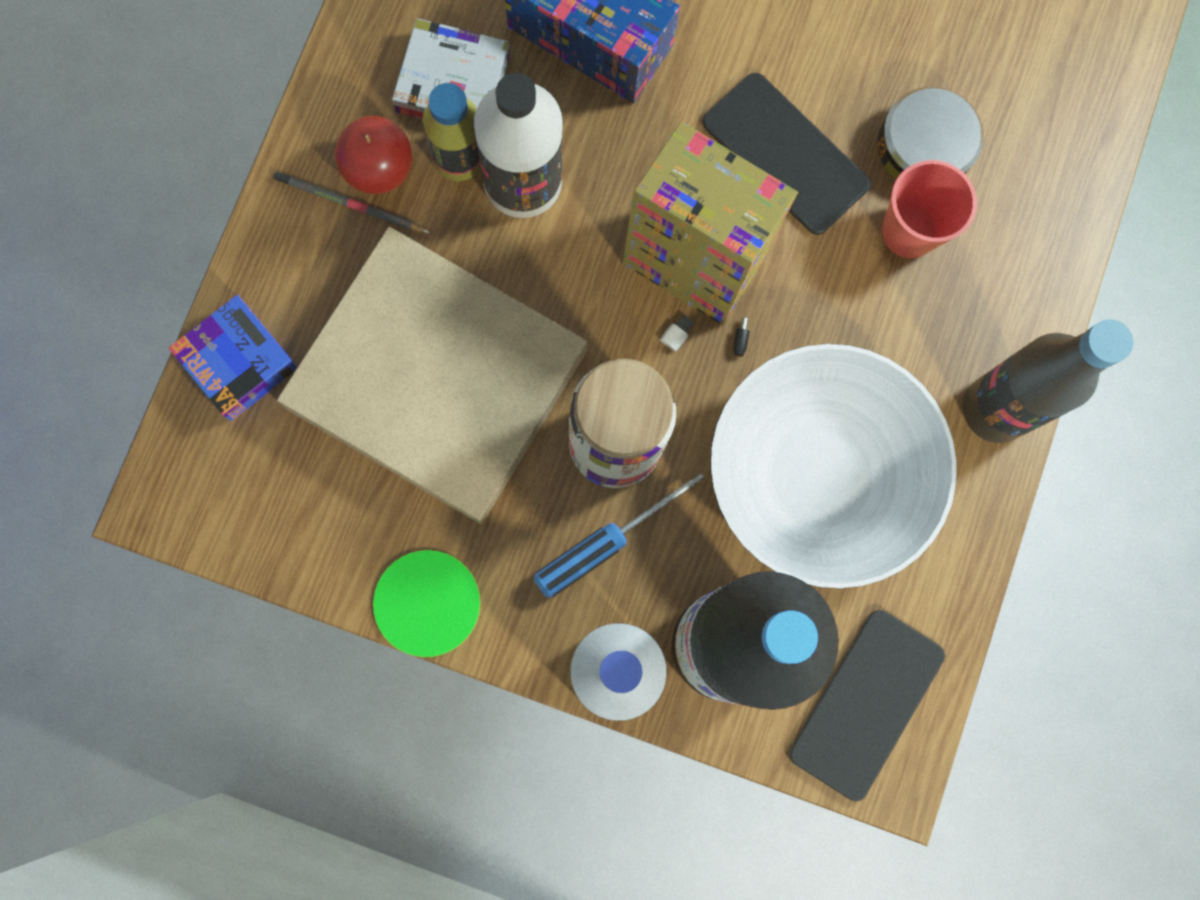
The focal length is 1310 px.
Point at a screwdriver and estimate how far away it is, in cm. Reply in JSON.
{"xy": [594, 550], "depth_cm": 105.1}
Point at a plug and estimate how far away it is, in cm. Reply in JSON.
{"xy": [677, 333], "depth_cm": 109.9}
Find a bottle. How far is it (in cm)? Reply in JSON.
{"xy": [1043, 381], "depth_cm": 94.6}
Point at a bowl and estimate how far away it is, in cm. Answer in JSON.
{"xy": [834, 465], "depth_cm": 108.8}
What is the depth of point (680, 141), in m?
0.95
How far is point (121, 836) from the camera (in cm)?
145.3
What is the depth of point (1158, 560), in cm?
201.9
